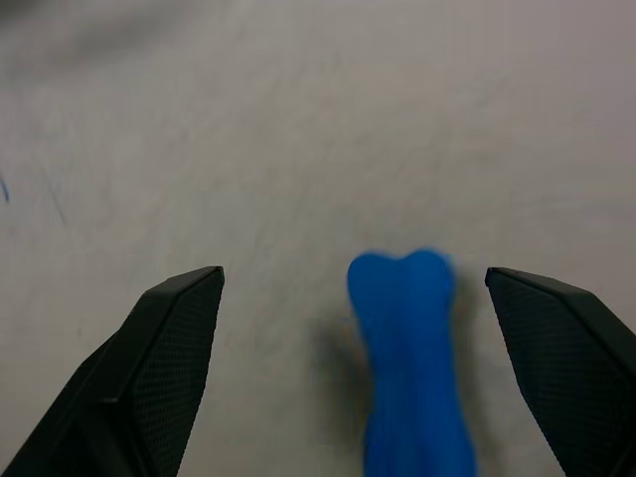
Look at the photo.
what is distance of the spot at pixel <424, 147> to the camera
15.5 centimeters
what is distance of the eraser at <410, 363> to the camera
11.0 centimeters
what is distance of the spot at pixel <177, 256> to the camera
16.3 centimeters
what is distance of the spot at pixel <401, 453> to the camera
10.0 centimeters
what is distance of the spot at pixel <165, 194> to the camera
17.5 centimeters
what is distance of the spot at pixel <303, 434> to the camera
11.9 centimeters
